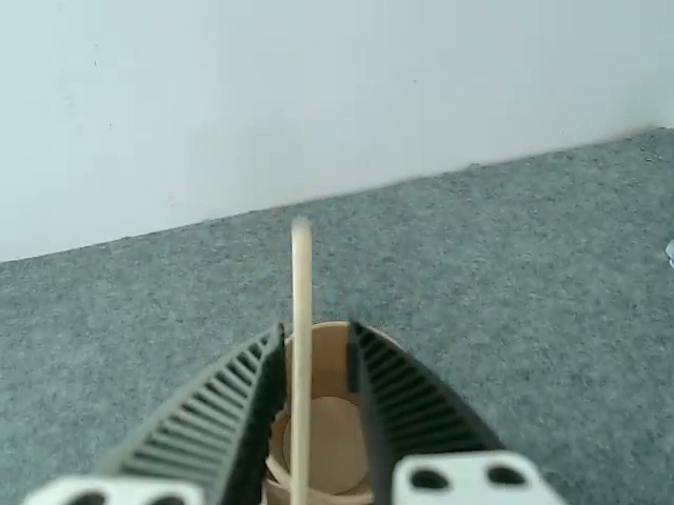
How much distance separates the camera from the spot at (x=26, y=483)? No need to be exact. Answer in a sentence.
In this image, the depth of the spot at (x=26, y=483) is roughly 0.33 meters.
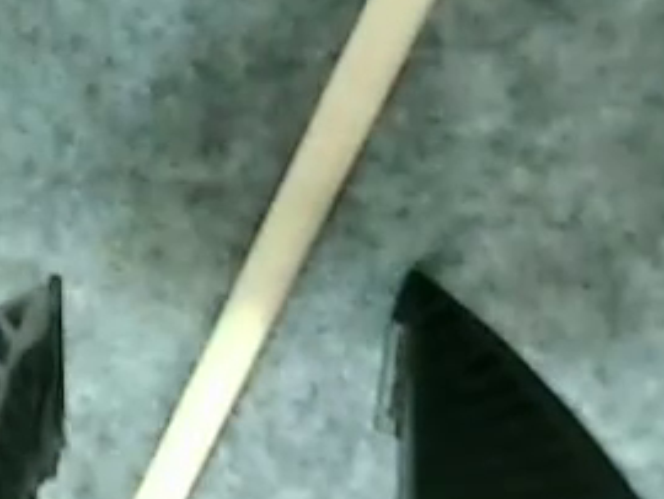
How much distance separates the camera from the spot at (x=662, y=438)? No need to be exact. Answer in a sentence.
In this image, the depth of the spot at (x=662, y=438) is roughly 0.16 meters.
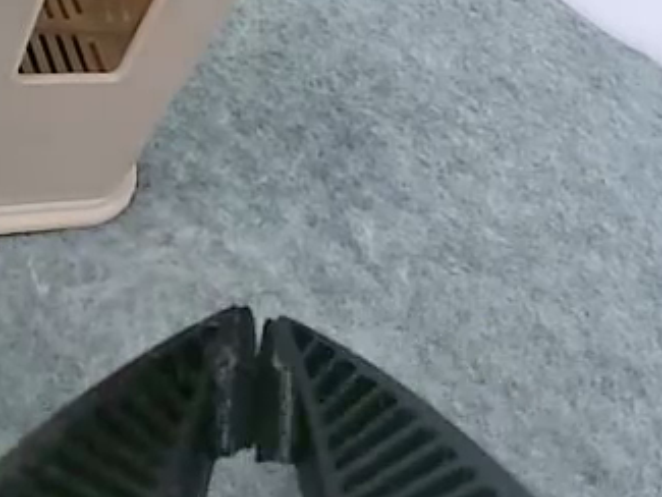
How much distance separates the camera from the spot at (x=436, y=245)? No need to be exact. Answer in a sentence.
In this image, the depth of the spot at (x=436, y=245) is roughly 0.28 meters.
